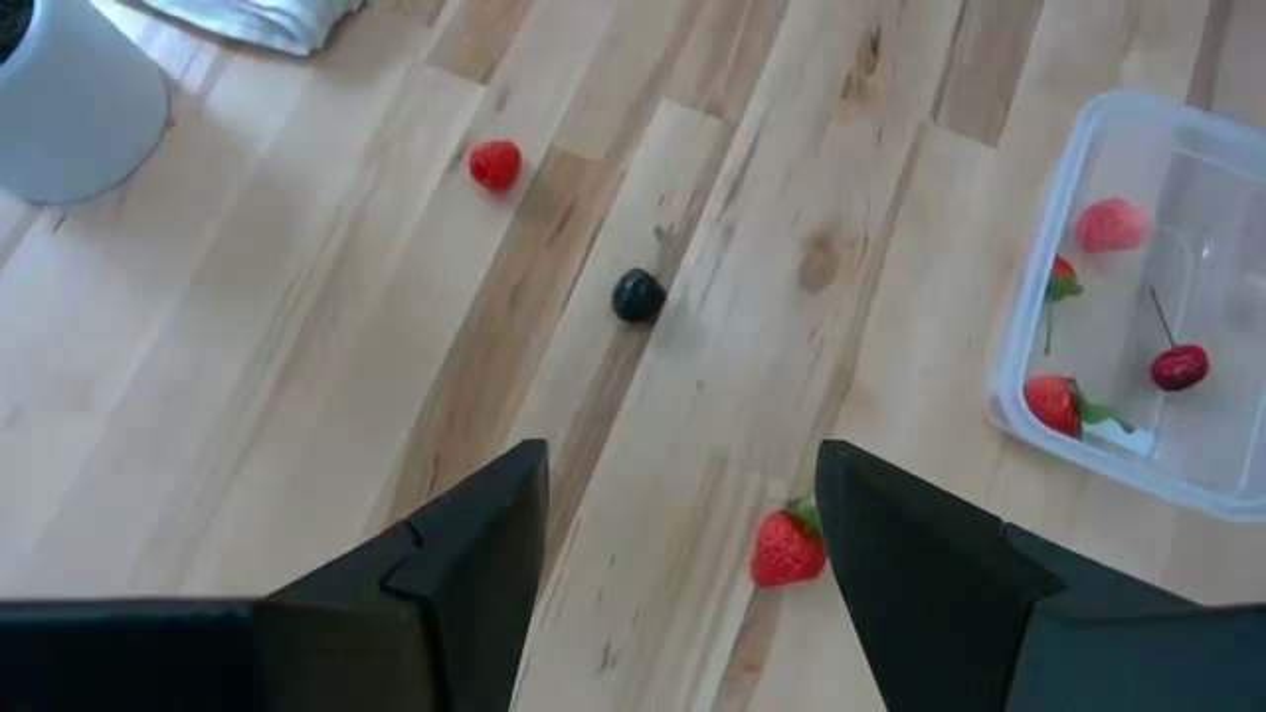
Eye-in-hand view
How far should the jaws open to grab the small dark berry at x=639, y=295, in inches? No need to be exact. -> 1 inch
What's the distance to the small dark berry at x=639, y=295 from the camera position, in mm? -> 300 millimetres
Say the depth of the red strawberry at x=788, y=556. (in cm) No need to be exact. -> 27 centimetres
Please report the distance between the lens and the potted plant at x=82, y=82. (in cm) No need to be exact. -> 29 centimetres
